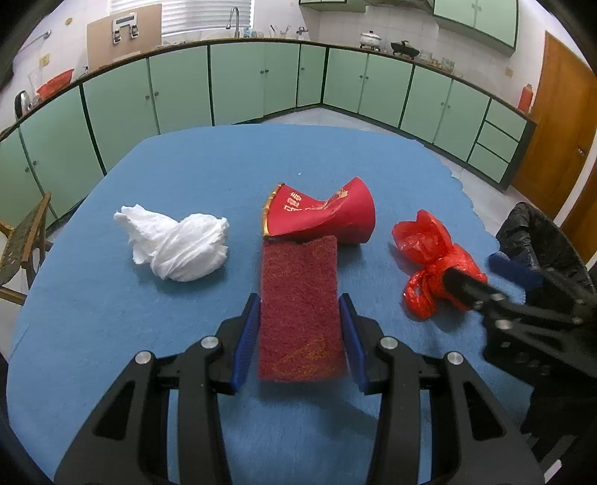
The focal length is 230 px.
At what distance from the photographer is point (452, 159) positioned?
164.8 centimetres

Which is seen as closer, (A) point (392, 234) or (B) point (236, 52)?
(A) point (392, 234)

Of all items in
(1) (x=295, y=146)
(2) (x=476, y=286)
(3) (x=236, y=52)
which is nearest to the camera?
(2) (x=476, y=286)

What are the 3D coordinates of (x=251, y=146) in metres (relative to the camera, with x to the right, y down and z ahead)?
(-0.069, -0.138, 0.299)

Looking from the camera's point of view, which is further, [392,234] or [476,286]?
[392,234]

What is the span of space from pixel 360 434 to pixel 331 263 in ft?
0.339

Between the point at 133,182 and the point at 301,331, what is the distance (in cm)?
28.9

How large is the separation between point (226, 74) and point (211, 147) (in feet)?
4.867

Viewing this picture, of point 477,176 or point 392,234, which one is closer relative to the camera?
point 392,234

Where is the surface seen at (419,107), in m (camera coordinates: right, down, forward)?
(1.064, -1.229, 1.586)

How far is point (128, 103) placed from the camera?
0.860m

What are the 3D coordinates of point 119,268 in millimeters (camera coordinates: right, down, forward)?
(-157, 21, 152)

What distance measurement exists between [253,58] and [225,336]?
1.917 metres

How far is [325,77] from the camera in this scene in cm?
198.3

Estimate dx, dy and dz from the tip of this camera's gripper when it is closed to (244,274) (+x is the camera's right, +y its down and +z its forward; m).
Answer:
(-0.041, -0.013, 0.031)

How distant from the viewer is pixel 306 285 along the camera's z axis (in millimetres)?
118

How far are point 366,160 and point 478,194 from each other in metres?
1.654

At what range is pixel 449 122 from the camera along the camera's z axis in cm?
147.3

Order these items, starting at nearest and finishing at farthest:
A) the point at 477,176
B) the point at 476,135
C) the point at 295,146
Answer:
the point at 295,146 → the point at 476,135 → the point at 477,176

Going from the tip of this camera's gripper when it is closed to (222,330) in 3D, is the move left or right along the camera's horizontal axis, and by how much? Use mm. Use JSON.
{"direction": "left", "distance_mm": 31}

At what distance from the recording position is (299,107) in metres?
2.035

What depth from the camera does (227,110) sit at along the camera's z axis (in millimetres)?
1465

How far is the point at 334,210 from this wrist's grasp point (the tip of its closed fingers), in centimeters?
6.1

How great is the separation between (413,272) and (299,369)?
0.126 meters

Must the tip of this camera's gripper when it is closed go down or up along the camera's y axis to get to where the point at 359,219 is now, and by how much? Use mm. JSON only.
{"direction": "up", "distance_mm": 51}

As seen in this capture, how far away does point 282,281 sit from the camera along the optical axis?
0.119 metres

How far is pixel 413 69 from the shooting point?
54.32 inches
